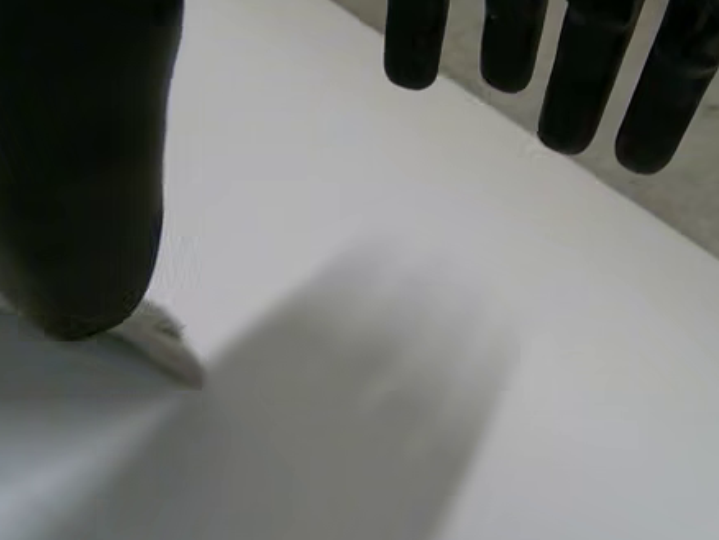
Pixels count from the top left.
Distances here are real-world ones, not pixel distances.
pixel x=595, y=217 to pixel x=673, y=219 straight line: 11.2 centimeters
pixel x=516, y=161 depth: 54.8 centimeters
pixel x=639, y=222 depth value: 56.4 centimeters
viewer distance to pixel x=688, y=209: 57.8 centimeters
